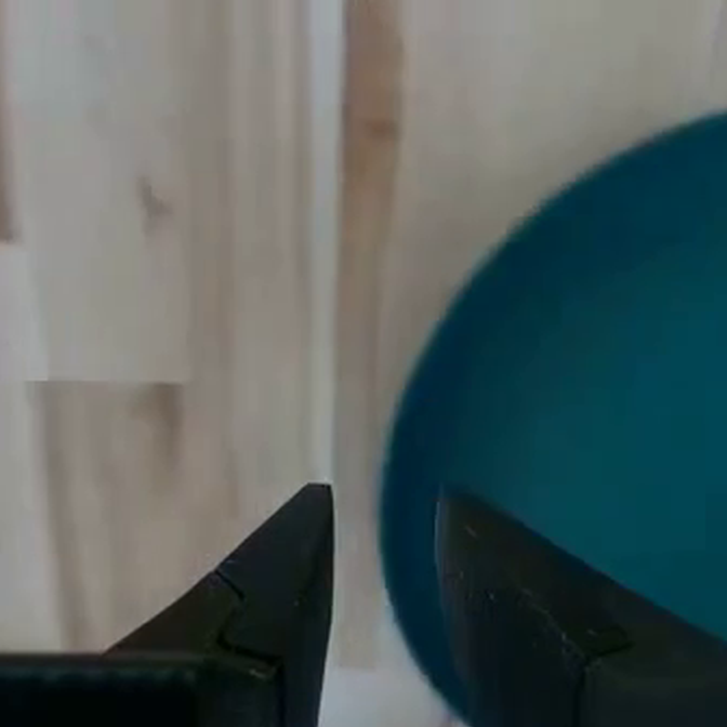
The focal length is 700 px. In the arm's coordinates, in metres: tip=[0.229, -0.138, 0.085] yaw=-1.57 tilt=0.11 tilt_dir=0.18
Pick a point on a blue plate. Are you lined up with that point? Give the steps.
Blue plate: at (710, 386)
Spot straight below the gripper: (372, 380)
Gap right in the image ≈ 0.096 m
Gap up in the image ≈ 0.000 m
Image right, in the arm's axes = (cos(yaw), sin(yaw)) = (cos(-1.57), sin(-1.57)) = (0.001, -1.000)
Image up, in the arm's axes = (-sin(yaw), cos(yaw)) = (1.000, 0.001)
Move = gap right · image right + gap up · image up = 0.096 · (0.001, -1.000) + 0.000 · (1.000, 0.001) = (0.000, -0.096) m
Goal = tip + move = (0.229, -0.138) + (0.000, -0.096) = (0.229, -0.234) m
Length of the move = √(0.000² + (-0.096)²) = 0.096 m
Lined up (within 0.02 m)? 0.096 ≥ 0.02, so no
